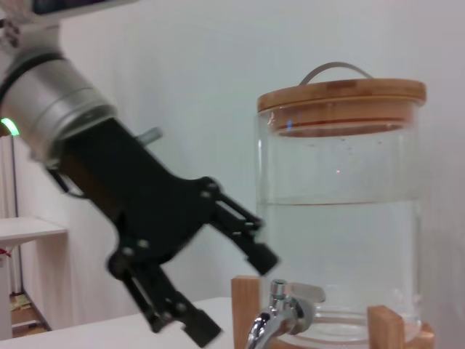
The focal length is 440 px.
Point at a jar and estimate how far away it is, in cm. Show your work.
Pixel: (338, 195)
Endpoints: (259, 211), (418, 215)
Apparent size = √((418 - 259)² + (215 - 211)²) = 159 px
Actual size ≈ 13.2 cm
Distance = focal length · actual size / apparent size = 440 · 13.2 / 159 = 36.5 cm
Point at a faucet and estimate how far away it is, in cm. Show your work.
Pixel: (289, 314)
Endpoints: (264, 309), (307, 329)
Apparent size = √((307 - 264)² + (329 - 309)²) = 47 px
Actual size ≈ 3.8 cm
Distance = focal length · actual size / apparent size = 440 · 3.8 / 47 = 35.6 cm
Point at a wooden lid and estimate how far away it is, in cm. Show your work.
Pixel: (359, 89)
Endpoints: (259, 97), (425, 90)
Apparent size = √((425 - 259)² + (97 - 90)²) = 166 px
Actual size ≈ 13.3 cm
Distance = focal length · actual size / apparent size = 440 · 13.3 / 166 = 35.3 cm
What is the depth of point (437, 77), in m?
0.490
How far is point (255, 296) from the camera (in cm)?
44.1
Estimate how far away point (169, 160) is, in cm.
99.3
